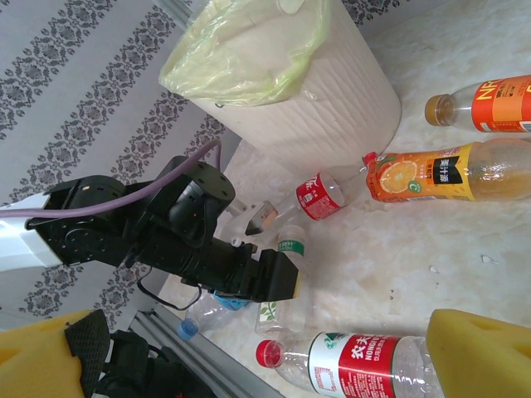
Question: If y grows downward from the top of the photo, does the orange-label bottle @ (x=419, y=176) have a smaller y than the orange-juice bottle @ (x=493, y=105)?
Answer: no

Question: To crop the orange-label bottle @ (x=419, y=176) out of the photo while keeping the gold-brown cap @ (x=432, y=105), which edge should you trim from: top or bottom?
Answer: bottom

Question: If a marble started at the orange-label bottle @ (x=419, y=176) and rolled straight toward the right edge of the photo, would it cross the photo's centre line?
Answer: no

